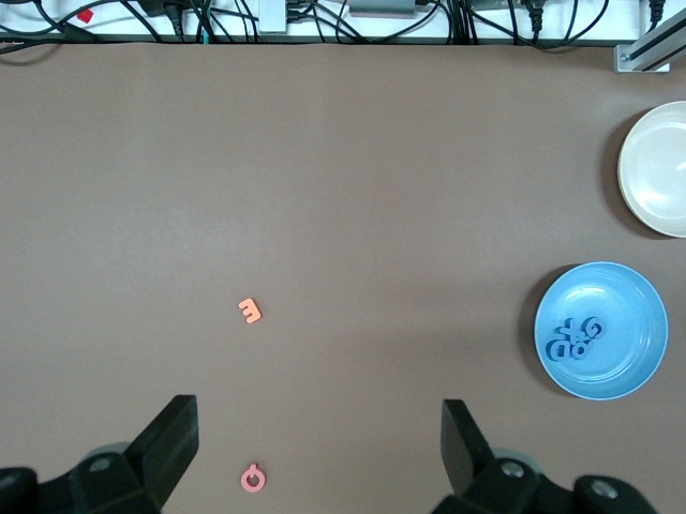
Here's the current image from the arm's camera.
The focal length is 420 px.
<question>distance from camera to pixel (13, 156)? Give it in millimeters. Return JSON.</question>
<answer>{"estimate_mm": 572}</answer>
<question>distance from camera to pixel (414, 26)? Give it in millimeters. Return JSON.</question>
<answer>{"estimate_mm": 605}</answer>
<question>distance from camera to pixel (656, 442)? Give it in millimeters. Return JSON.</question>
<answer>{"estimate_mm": 620}</answer>
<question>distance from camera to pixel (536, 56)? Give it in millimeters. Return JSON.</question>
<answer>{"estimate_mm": 618}</answer>
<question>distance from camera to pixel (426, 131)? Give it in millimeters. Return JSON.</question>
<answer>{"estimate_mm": 606}</answer>
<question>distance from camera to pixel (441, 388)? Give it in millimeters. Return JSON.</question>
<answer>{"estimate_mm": 603}</answer>
